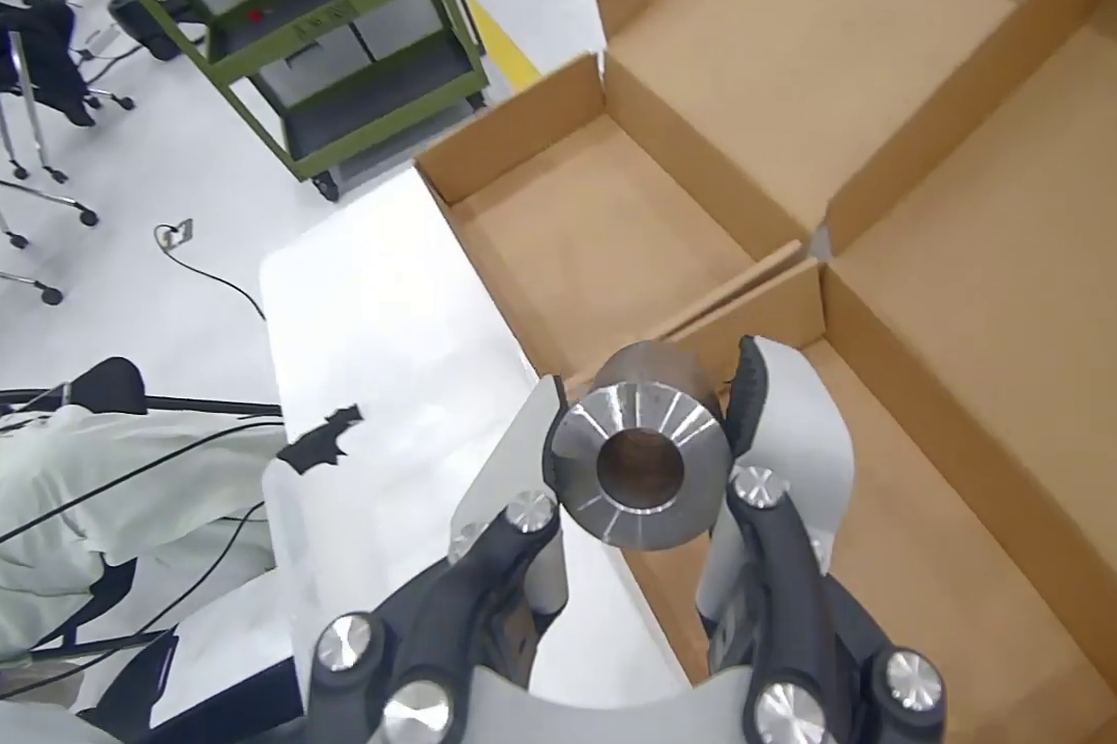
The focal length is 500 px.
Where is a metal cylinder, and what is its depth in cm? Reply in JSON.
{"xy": [640, 455], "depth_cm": 10.4}
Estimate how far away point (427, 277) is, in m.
0.50
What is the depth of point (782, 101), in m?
0.38
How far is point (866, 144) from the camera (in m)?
0.34
